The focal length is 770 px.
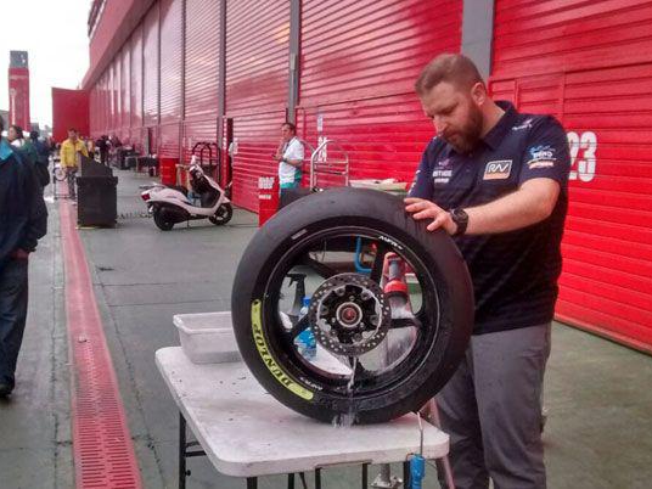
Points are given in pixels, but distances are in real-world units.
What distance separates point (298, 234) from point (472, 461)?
4.06 feet

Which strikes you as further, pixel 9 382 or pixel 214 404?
pixel 9 382

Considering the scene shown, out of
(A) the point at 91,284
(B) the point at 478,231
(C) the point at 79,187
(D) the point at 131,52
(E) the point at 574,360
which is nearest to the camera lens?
(B) the point at 478,231

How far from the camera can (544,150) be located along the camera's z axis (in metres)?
2.44

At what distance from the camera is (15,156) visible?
16.2 ft

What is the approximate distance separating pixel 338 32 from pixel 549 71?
567cm

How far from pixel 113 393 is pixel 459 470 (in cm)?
290

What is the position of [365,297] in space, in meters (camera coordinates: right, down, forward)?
(0.12, 0.16, 2.27)

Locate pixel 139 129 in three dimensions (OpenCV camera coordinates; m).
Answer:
(-9.41, -5.80, 38.25)

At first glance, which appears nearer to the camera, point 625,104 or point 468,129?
point 468,129

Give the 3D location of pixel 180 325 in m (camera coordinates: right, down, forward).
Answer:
(-0.54, 0.30, 2.85)

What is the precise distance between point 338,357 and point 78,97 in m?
57.9

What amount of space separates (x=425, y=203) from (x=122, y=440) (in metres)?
2.81

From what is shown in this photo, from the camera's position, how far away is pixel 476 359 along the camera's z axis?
8.61ft

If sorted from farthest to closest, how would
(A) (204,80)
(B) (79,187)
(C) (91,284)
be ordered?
(A) (204,80) > (B) (79,187) > (C) (91,284)

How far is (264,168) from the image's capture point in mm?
16382

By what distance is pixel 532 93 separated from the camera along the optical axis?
7.37 meters

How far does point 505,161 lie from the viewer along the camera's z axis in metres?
2.54

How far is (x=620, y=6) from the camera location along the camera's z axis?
20.8 feet

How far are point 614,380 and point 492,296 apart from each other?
10.7ft

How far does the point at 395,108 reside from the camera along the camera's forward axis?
10146mm

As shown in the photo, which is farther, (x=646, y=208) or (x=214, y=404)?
(x=646, y=208)

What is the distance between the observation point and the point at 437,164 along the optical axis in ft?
9.24
